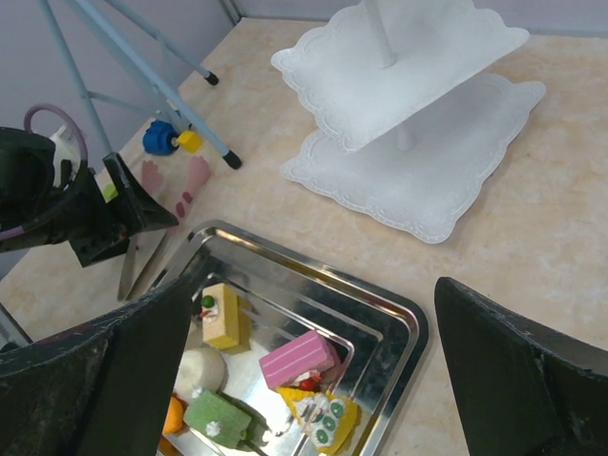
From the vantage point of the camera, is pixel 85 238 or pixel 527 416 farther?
pixel 85 238

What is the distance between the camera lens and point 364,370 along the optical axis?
0.39 metres

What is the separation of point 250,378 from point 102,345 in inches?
14.56

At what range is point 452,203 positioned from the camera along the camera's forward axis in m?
0.44

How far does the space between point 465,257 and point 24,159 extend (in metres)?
0.44

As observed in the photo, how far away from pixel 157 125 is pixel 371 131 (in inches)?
18.24

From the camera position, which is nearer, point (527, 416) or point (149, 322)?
point (527, 416)

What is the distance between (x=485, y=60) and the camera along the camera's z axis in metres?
0.35

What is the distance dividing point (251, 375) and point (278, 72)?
517mm

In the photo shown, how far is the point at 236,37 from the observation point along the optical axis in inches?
33.66

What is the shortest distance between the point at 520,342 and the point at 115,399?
0.09 meters

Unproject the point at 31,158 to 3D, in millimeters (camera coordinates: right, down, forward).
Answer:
(-257, -65, 399)

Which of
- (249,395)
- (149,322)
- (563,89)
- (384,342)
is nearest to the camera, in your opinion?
(149,322)

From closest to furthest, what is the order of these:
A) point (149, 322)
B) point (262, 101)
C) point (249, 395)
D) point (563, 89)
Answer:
1. point (149, 322)
2. point (249, 395)
3. point (563, 89)
4. point (262, 101)

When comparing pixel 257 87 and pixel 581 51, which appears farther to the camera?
pixel 257 87

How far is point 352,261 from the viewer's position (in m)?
0.46

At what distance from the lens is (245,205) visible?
57.7 cm

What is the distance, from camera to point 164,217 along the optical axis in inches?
21.48

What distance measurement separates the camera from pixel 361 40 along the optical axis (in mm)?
444

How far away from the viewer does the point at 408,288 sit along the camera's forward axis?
42.0cm

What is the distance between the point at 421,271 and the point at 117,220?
0.36 metres

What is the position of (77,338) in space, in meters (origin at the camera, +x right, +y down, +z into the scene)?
(-0.049, 0.024, 0.091)

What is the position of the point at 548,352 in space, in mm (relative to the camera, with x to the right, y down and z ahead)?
(49, 25, 80)
